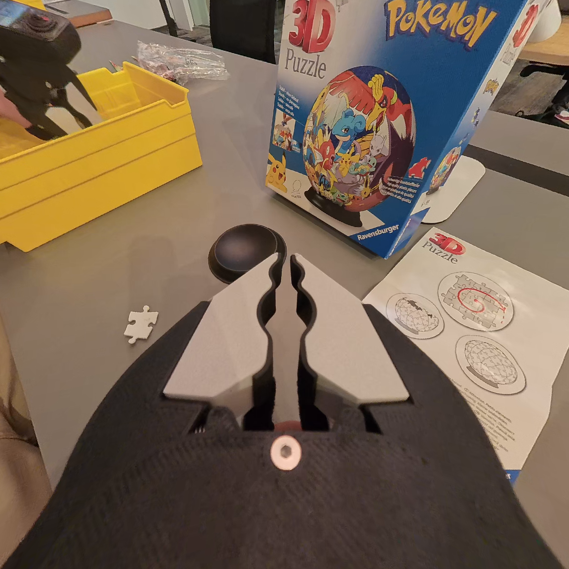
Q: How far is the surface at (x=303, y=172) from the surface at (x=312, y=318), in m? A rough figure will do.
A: My estimate is 0.24 m.
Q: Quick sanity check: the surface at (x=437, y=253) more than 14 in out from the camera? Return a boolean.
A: False
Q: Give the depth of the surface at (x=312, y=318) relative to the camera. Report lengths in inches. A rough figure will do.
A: Roughly 4 in.
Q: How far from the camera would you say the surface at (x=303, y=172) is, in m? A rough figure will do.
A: Roughly 0.29 m.
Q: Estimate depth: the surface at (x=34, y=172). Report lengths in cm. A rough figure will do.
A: 27 cm.
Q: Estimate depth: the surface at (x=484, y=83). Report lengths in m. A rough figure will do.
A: 0.16 m or so.
